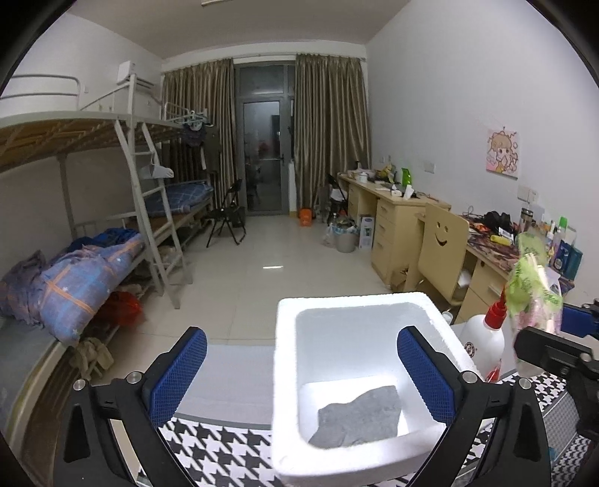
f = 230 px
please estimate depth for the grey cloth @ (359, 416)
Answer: 23.2 cm
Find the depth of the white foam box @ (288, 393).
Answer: 14.5 cm
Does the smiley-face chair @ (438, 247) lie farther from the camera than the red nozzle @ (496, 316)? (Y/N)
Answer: Y
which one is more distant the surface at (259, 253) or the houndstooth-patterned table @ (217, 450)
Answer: the surface at (259, 253)
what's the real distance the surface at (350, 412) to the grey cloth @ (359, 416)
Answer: 1.4 cm
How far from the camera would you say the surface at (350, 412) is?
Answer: 24.0 cm
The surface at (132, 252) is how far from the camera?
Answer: 128.8 cm
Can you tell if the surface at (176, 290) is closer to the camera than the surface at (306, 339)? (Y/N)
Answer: N
